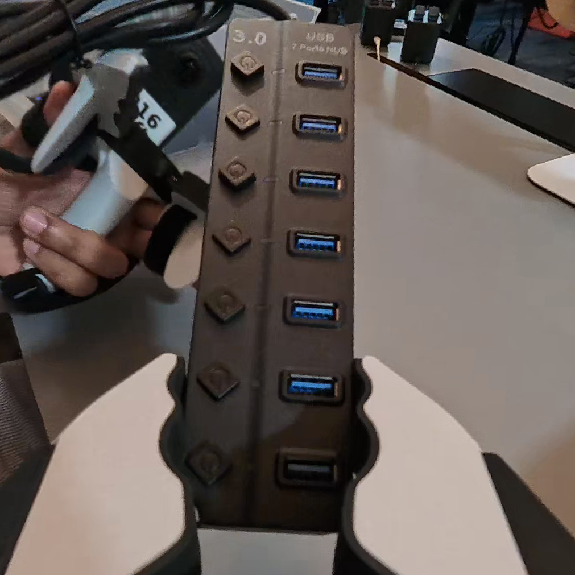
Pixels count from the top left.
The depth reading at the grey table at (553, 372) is 290 millimeters.
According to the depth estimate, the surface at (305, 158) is 165 millimeters from the camera.
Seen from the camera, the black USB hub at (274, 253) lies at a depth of 145 millimeters.
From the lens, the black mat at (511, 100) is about 677 millimeters away.
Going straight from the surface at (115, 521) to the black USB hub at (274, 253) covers 94 millimeters.
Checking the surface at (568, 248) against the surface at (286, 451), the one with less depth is the surface at (286, 451).
